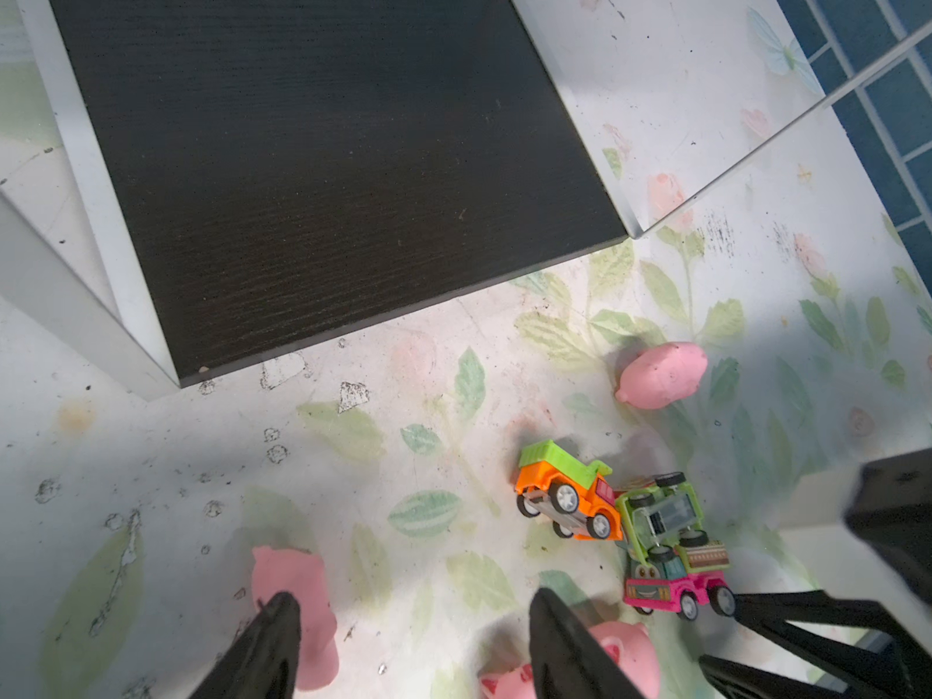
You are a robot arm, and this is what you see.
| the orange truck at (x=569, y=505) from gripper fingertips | 10.7 cm |
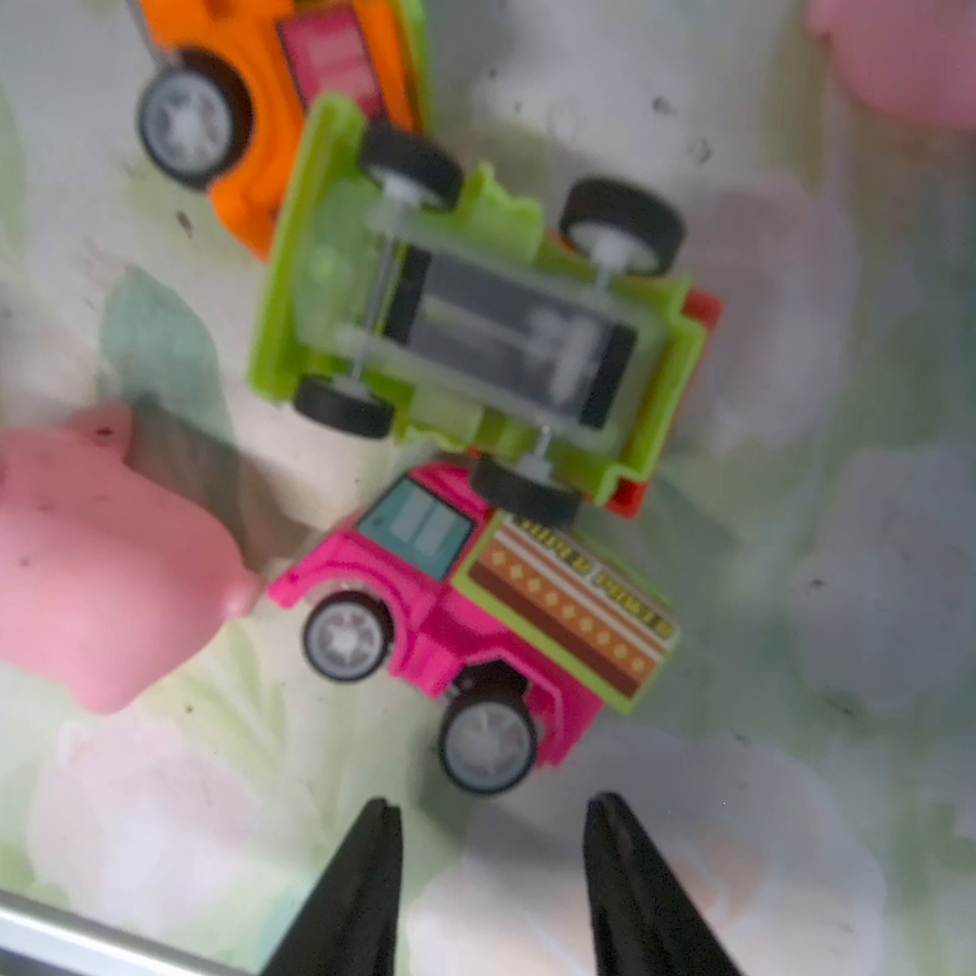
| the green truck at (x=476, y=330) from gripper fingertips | 7.7 cm |
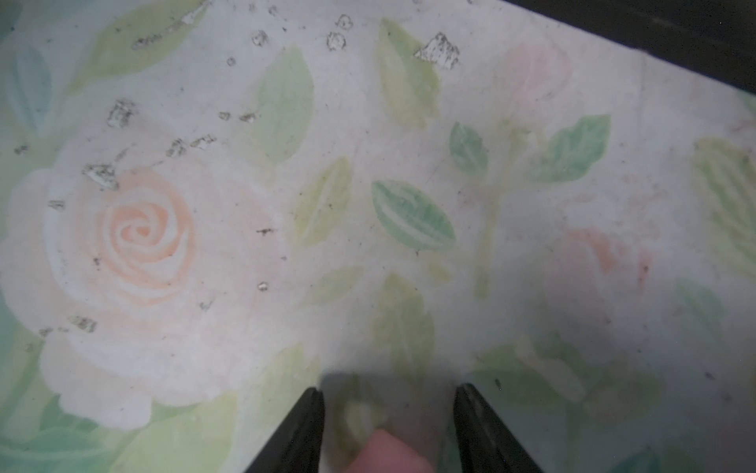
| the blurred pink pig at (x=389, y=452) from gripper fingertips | 1.9 cm |
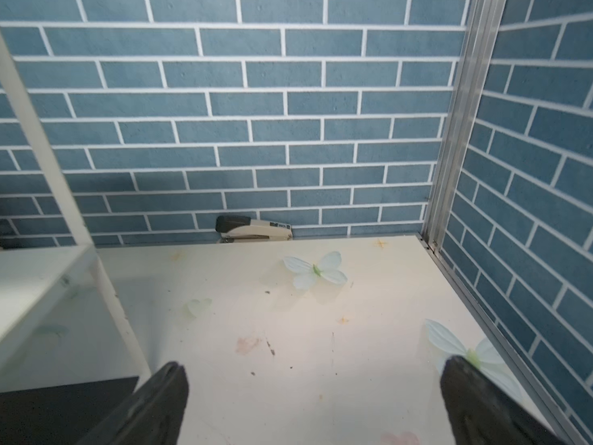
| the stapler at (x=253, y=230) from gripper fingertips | 43.4 cm |
